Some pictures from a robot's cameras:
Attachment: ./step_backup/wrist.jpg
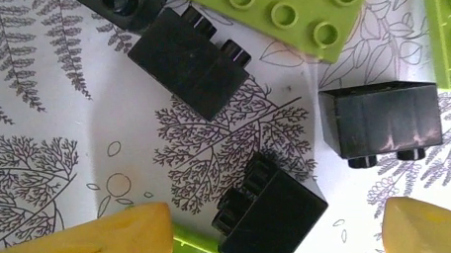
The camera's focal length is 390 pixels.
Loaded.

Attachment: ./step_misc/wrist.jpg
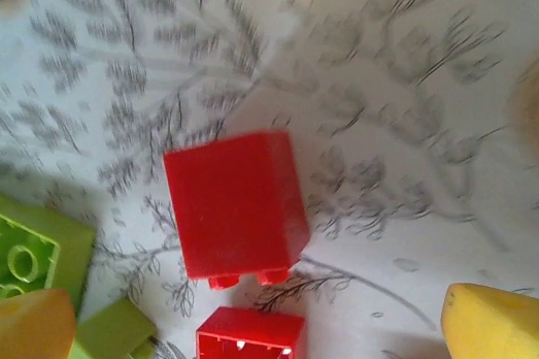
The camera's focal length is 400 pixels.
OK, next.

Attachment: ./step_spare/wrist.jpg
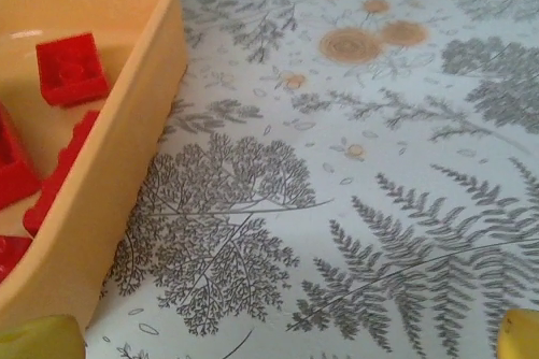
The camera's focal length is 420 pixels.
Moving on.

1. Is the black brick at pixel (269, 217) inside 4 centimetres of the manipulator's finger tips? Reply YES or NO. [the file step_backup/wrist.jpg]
YES.
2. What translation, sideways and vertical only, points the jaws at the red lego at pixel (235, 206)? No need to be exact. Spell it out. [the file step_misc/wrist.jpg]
Left by one centimetre, up by one centimetre.
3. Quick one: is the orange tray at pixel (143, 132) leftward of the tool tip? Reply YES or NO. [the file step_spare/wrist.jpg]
YES.
